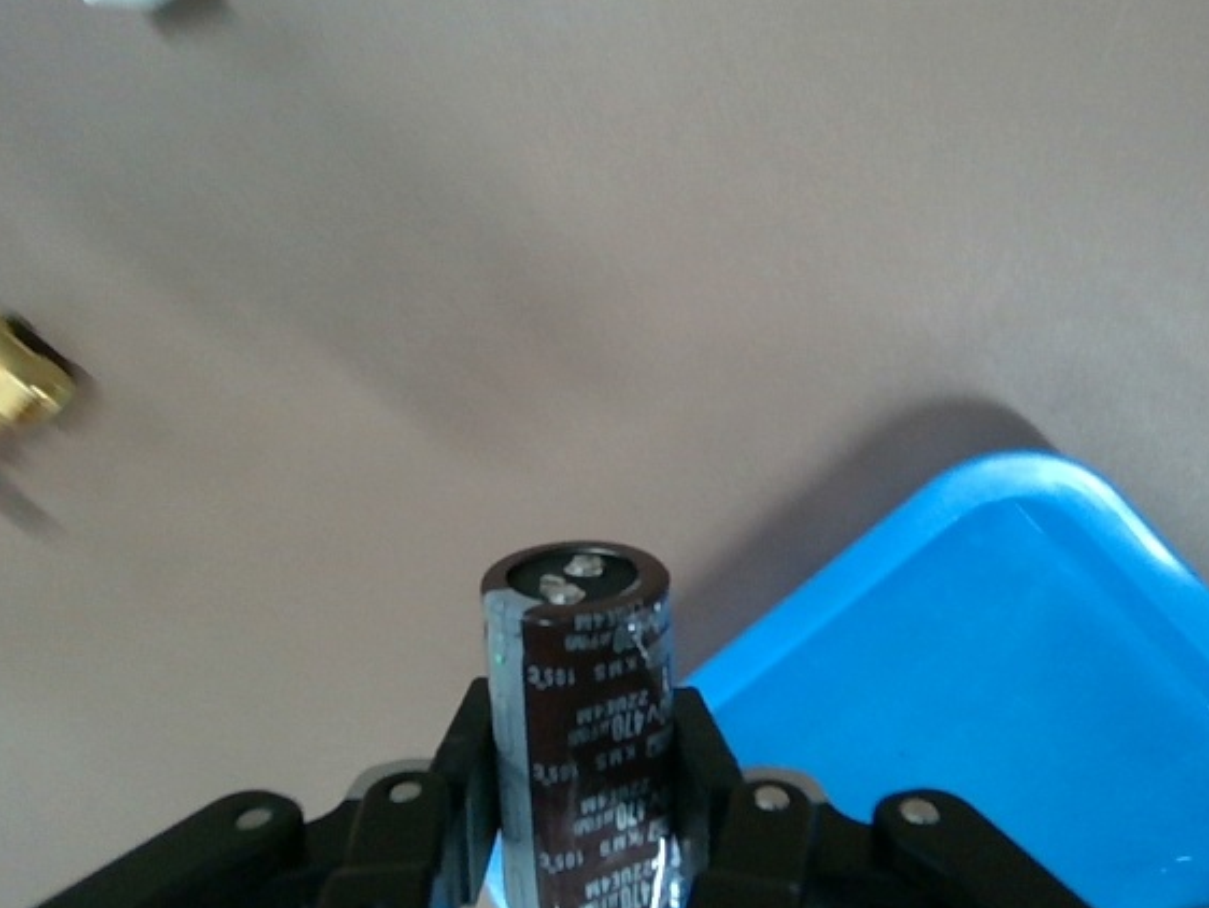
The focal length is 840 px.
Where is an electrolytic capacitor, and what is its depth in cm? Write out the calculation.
Location: (581, 670)
Opposite edges: (495, 748), (671, 741)
Size in pixels = √((671 - 495)² + (748 - 741)²) = 176 px
Physical size ≈ 2.8 cm
Depth = focal length · physical size / size in pixels = 840 · 2.8 / 176 = 13.4 cm
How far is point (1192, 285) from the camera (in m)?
0.243
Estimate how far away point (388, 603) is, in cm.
30.8
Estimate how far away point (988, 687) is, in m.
0.288
